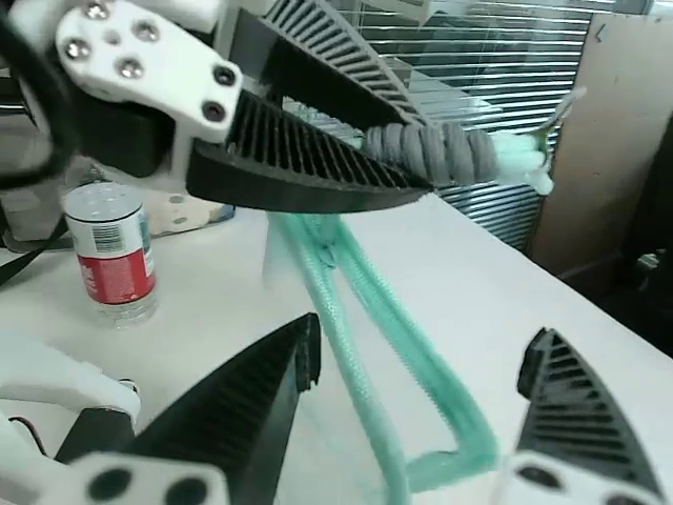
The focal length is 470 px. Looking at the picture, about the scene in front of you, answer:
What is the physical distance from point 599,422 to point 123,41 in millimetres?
124

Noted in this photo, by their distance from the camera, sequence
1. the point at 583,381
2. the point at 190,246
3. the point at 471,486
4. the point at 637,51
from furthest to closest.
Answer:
1. the point at 637,51
2. the point at 190,246
3. the point at 471,486
4. the point at 583,381

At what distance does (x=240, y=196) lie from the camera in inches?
4.53

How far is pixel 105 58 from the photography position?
100 millimetres

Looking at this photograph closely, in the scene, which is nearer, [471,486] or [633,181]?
[471,486]

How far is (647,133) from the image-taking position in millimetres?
1442

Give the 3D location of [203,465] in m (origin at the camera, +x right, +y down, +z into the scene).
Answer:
(-0.023, 0.034, 0.077)

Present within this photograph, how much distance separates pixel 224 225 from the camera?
568 millimetres

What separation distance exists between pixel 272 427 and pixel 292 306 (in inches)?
15.16

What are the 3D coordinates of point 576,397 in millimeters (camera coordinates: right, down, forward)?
(47, 29, 96)

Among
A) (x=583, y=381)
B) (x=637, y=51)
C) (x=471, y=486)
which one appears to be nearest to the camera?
(x=583, y=381)

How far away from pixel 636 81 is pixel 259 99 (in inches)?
58.25

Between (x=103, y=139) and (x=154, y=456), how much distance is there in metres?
0.07

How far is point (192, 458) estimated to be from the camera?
78 mm

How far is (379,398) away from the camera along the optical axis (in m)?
0.41

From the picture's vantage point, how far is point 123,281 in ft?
1.30

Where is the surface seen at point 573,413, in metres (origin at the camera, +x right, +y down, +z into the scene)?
(0.044, 0.031, 0.092)

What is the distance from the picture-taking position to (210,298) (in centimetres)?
47.1

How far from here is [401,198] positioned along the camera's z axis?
0.13 meters

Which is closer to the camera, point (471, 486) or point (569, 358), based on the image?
point (569, 358)

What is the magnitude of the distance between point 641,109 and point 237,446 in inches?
63.58

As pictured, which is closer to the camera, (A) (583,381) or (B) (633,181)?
(A) (583,381)
